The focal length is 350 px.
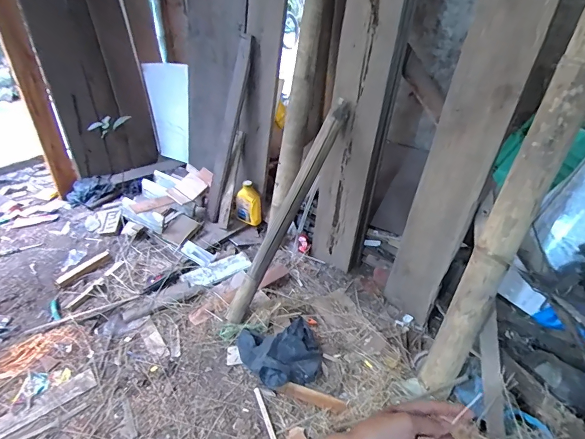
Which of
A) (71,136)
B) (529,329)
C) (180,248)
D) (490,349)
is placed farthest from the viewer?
(71,136)

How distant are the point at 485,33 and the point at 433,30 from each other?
0.500 m

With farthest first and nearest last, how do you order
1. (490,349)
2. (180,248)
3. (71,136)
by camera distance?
(71,136) → (180,248) → (490,349)

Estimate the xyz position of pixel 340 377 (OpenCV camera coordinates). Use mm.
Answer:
(139, 463, 1024)

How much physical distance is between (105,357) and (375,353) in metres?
0.833

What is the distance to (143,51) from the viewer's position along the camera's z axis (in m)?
1.933

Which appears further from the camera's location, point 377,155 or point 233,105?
point 233,105

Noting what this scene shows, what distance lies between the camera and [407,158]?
1.508 m

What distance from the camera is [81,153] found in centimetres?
184.0

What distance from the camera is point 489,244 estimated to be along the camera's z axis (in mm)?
835

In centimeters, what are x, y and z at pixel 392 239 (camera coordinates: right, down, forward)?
(38.5, 7.7, 136.9)

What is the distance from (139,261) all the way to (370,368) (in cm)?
97.6

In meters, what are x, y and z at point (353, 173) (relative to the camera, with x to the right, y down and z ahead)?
(0.213, -0.162, 1.235)

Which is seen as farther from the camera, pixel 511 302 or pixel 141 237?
pixel 141 237

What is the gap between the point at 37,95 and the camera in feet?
5.457

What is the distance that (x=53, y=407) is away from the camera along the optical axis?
35.81 inches

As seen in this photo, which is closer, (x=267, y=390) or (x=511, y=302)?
(x=267, y=390)

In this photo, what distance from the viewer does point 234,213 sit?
1552 millimetres

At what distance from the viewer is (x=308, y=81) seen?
1.257 metres

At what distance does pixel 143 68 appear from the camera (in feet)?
5.911

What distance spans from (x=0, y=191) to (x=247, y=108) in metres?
1.437

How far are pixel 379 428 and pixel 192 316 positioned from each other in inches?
36.55

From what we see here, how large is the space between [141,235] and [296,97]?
87.4 cm
